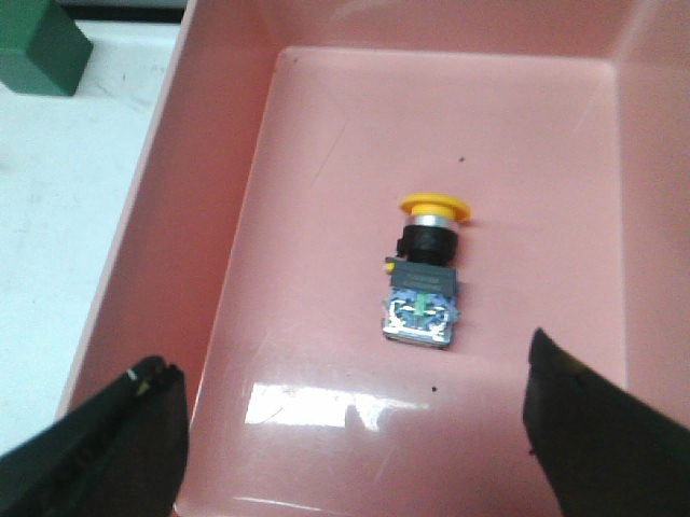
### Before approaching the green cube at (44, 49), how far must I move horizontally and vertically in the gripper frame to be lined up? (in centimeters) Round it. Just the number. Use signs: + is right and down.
[-20, -7]

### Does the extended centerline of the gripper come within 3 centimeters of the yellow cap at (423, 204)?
No

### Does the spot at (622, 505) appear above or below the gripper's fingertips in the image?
Below

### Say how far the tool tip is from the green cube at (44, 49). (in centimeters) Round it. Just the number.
35

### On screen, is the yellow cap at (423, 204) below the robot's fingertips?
No

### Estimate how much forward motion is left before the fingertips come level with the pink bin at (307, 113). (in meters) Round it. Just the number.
0.27

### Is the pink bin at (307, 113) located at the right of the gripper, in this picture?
No

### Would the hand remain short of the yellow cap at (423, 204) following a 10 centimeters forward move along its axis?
Yes

